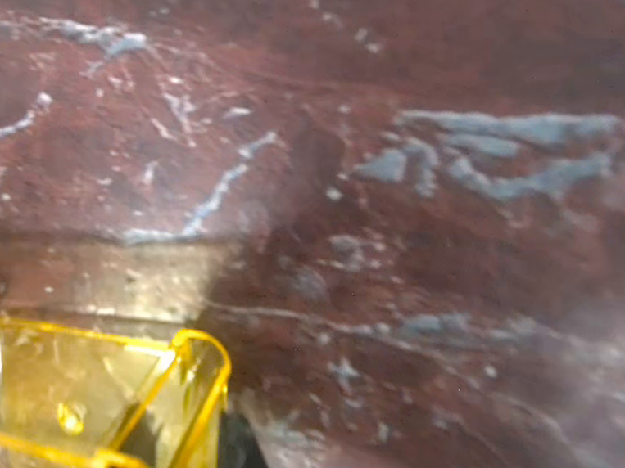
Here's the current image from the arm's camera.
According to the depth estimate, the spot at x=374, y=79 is 9.1 centimetres from the camera.
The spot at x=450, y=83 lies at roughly 9.0 centimetres from the camera.
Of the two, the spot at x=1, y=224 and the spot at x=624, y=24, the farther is the spot at x=1, y=224.
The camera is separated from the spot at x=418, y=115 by 9.2 centimetres.
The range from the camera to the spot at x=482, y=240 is 9.8 centimetres.
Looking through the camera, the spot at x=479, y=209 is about 9.6 centimetres away.
